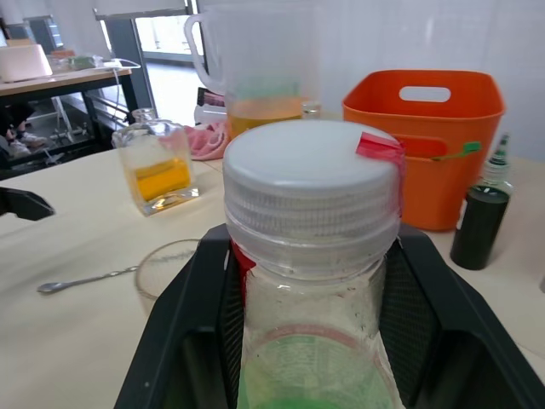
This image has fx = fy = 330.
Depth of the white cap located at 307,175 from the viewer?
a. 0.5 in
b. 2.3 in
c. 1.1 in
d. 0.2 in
b

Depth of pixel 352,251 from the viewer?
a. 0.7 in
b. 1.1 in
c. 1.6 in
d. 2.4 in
d

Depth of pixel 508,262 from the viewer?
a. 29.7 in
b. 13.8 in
b

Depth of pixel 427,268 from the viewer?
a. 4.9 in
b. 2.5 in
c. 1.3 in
b

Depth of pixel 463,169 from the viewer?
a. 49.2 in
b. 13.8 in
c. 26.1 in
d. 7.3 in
b

